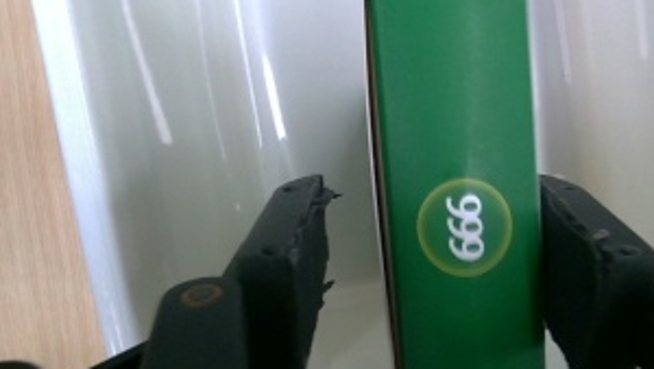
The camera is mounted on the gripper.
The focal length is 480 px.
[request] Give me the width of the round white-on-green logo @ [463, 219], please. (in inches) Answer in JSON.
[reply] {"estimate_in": 0.6}
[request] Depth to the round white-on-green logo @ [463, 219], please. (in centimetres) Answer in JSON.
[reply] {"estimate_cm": 7.6}
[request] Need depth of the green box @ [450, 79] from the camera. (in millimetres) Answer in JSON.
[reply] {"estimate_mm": 73}
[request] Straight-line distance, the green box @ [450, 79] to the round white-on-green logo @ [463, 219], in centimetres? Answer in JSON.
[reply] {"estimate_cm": 2.2}
